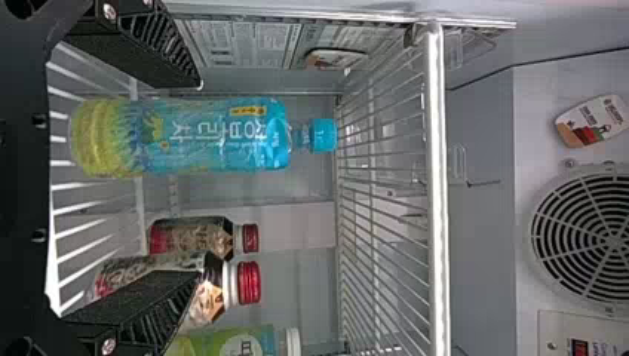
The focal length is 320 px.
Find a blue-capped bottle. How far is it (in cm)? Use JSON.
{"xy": [201, 137], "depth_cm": 24.8}
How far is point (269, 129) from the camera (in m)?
0.259
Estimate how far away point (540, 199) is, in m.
0.420
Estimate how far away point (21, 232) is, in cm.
7.2
